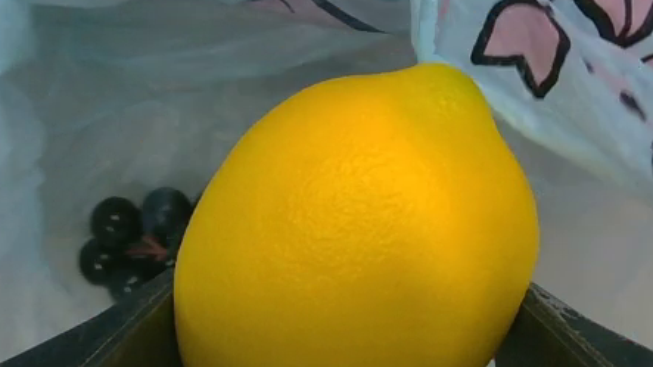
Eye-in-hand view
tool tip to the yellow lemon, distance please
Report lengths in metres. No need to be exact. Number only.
0.04

